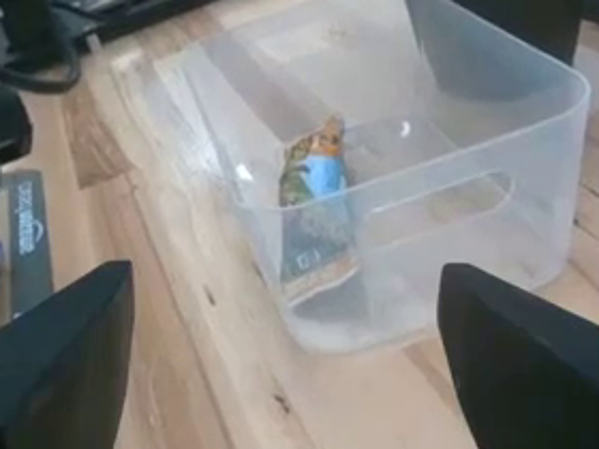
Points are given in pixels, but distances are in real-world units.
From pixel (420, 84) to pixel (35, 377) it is 0.418 meters.
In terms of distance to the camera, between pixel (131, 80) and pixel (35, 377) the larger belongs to pixel (131, 80).
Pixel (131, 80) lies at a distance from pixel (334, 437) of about 0.422 meters.
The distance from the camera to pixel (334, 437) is 0.264 meters.
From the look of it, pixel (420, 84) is 0.456 meters from the camera.
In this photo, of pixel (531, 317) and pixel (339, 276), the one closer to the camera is pixel (531, 317).
